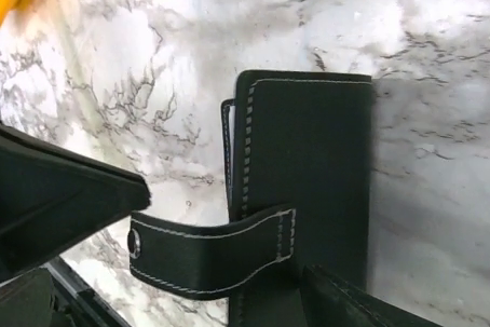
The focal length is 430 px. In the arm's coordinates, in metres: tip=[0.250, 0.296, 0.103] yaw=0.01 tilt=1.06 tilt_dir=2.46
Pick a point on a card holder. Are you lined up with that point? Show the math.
Card holder: at (296, 139)
Where the gripper would land if lowered straight down: (175, 276)
Error right in the picture: about 0.020 m
Error up in the picture: about 0.047 m
Picture right, in the arm's axes = (cos(yaw), sin(yaw)) = (cos(0.01), sin(0.01)) = (1.000, 0.010)
Picture up, in the arm's axes = (-sin(yaw), cos(yaw)) = (-0.010, 1.000)
Move = error right * picture right + error up * picture up = 0.020 * (1.000, 0.010) + 0.047 * (-0.010, 1.000) = (0.020, 0.047) m
New position = tip + move = (0.250, 0.296) + (0.020, 0.047) = (0.270, 0.343) m
Distance to move = sqrt(0.020^2 + 0.047^2) = 0.051 m
Lined up (within 0.02 m)? 0.051 >= 0.02, so no
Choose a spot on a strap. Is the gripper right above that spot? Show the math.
Strap: at (201, 263)
Where the gripper would land if lowered straight down: (175, 276)
Error right in the picture: about 0.022 m
Error up in the picture: about 0.013 m
Picture right, in the arm's axes = (cos(yaw), sin(yaw)) = (cos(0.01), sin(0.01)) = (1.000, 0.010)
Picture up, in the arm's axes = (-sin(yaw), cos(yaw)) = (-0.010, 1.000)
Move = error right * picture right + error up * picture up = 0.022 * (1.000, 0.010) + 0.013 * (-0.010, 1.000) = (0.022, 0.013) m
New position = tip + move = (0.250, 0.296) + (0.022, 0.013) = (0.272, 0.309) m
Distance to move = sqrt(0.022^2 + 0.013^2) = 0.026 m
Lined up (within 0.02 m)? 0.026 >= 0.02, so no
